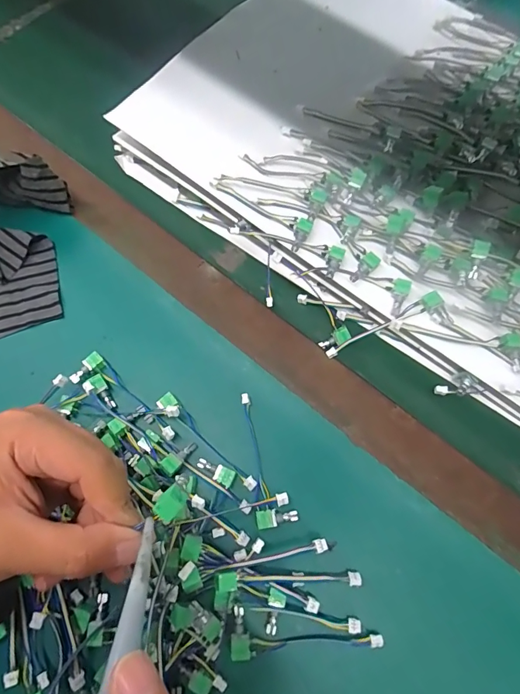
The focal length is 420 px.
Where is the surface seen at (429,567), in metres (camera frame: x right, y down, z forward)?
(0.114, 0.148, 0.282)

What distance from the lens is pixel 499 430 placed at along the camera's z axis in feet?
1.082

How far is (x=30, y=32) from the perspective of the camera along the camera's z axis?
49.9cm

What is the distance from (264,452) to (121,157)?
12.74 inches

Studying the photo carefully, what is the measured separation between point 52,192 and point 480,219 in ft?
1.186

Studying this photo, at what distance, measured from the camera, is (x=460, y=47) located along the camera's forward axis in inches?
16.09

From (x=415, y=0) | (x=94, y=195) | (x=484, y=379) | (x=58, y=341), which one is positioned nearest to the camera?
(x=484, y=379)

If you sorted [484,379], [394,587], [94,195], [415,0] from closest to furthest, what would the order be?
[394,587]
[484,379]
[94,195]
[415,0]

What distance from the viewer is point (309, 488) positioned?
29.6 centimetres

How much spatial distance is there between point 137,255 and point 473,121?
0.323m

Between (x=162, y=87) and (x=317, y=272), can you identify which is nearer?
(x=317, y=272)

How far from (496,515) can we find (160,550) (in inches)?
9.09

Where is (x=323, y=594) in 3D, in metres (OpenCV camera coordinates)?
(0.042, 0.162, 0.274)

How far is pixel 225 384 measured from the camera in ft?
1.070

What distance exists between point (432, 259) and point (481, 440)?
0.484 feet

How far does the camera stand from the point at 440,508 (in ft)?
0.964

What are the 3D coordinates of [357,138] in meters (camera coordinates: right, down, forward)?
(0.085, -0.181, 0.363)

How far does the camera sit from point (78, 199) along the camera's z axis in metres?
0.389

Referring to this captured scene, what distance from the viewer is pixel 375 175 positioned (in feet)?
1.135

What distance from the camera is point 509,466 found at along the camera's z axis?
1.052ft

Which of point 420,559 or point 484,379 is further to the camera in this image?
point 484,379

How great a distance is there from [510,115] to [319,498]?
14.68 inches

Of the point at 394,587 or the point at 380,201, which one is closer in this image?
the point at 394,587
